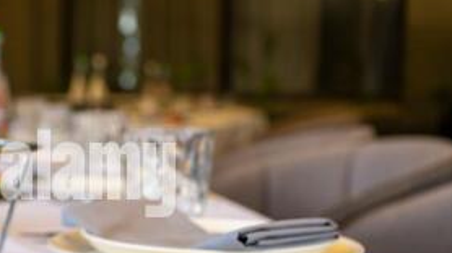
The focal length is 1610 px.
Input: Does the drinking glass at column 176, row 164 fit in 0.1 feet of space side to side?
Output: no
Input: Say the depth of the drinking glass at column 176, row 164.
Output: 5.0 feet
